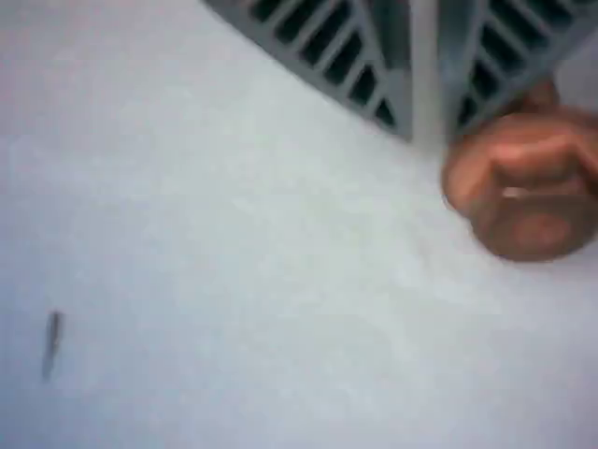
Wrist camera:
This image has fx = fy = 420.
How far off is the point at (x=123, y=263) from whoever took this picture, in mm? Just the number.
137
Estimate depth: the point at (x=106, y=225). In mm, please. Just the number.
131
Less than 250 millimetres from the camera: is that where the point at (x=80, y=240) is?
yes
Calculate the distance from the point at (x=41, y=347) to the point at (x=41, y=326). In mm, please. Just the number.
10
